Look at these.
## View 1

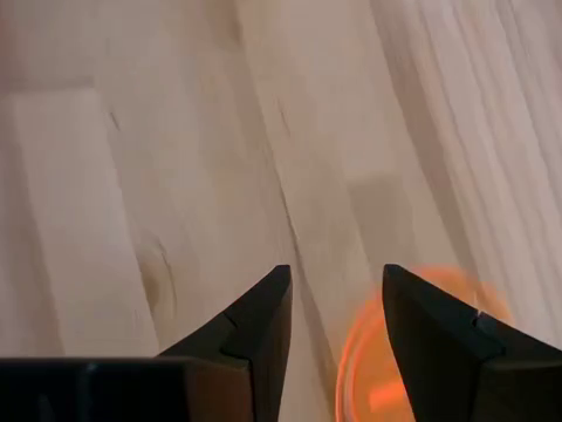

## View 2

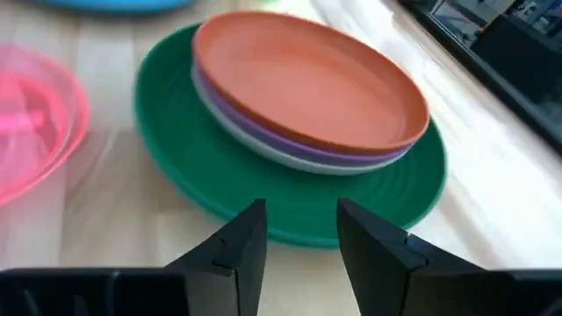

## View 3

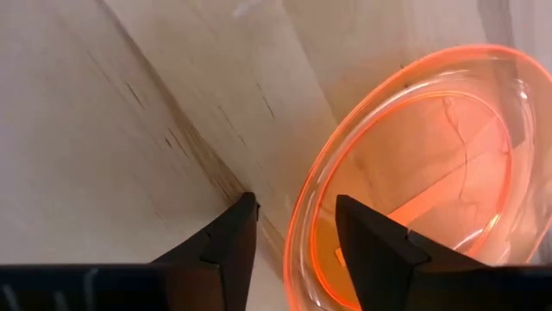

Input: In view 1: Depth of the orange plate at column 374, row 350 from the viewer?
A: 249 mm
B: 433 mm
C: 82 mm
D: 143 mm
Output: A: 249 mm
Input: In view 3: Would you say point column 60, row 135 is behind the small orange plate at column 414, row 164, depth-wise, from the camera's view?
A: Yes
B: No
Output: B: No
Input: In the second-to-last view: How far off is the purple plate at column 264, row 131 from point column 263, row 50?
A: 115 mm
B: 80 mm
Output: A: 115 mm
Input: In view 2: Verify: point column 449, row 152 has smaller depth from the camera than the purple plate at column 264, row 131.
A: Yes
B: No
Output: B: No
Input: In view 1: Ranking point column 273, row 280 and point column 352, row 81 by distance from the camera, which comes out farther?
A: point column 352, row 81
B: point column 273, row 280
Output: A: point column 352, row 81
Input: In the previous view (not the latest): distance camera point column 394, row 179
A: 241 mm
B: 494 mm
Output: A: 241 mm
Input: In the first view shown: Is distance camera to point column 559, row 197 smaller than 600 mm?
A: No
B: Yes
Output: B: Yes
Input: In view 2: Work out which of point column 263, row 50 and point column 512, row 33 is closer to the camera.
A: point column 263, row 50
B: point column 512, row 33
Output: A: point column 263, row 50
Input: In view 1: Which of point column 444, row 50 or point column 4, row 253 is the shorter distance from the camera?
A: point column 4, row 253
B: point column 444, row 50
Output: A: point column 4, row 253
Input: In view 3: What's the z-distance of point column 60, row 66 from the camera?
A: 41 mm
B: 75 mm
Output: B: 75 mm
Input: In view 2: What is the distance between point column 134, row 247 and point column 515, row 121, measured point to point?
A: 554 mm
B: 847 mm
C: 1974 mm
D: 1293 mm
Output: A: 554 mm
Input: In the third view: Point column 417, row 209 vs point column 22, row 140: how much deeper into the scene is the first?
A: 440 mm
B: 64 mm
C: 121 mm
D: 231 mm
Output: B: 64 mm
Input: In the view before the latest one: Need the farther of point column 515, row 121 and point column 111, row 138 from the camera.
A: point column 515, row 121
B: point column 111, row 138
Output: A: point column 515, row 121
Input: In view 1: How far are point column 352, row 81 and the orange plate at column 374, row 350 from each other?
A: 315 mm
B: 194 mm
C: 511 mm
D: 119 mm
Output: B: 194 mm
